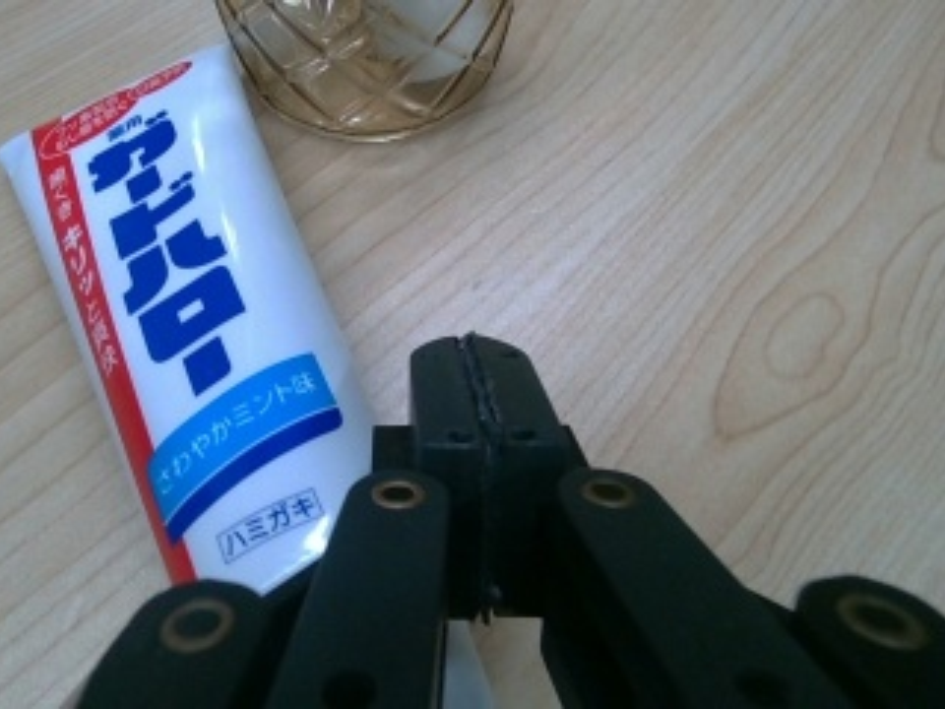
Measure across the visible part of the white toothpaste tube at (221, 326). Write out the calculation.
Real size ≈ 4.5 cm
Edges: (92, 380), (319, 286)
Size in pixels = √((319 − 92)² + (380 − 286)²) = 246 px
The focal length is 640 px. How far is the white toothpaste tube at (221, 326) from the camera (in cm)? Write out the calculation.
Depth = focal length × real size ÷ size in pixels = 640 × 4.5 ÷ 246 = 11.7 cm
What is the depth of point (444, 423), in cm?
8.3
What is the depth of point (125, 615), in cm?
11.8
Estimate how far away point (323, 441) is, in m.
0.10
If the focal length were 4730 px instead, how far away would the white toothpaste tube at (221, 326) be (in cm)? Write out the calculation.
Depth = focal length × real size ÷ size in pixels = 4730 × 4.5 ÷ 246 = 86.5 cm
